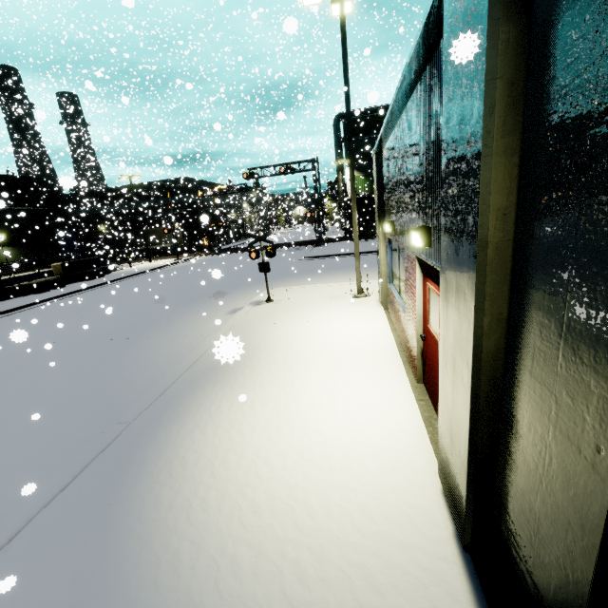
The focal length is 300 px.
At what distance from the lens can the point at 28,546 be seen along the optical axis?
3412 millimetres

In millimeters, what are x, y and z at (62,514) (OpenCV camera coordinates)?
(-3000, 2611, 3771)

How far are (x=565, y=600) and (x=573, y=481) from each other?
0.77 metres

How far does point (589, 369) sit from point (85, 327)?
31.9ft

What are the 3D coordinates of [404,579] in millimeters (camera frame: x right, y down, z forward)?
(894, 2461, 2711)

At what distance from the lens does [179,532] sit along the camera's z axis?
3.37 metres

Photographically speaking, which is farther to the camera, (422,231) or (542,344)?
(422,231)

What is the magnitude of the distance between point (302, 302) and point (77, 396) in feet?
24.7

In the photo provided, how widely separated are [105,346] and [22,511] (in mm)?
7460

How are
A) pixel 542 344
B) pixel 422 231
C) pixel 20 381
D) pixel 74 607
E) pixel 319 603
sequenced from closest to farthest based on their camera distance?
1. pixel 542 344
2. pixel 319 603
3. pixel 74 607
4. pixel 422 231
5. pixel 20 381

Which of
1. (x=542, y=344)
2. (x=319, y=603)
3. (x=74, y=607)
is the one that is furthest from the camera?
(x=74, y=607)

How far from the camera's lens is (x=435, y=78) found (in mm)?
3506

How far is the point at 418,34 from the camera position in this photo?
10.2ft

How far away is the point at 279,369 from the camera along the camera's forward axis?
6.84 metres

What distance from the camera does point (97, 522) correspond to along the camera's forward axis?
3611 mm

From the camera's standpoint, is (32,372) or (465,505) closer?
(465,505)

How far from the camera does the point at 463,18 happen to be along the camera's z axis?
2.11 m

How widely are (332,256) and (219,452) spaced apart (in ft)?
72.5

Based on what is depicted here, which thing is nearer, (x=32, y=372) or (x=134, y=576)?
(x=134, y=576)

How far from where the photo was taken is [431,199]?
4004mm

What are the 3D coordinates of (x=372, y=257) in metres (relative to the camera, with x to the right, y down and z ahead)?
(5.22, -3.49, 23.05)

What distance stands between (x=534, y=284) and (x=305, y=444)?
368 cm

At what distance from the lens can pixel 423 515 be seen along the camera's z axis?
3262mm
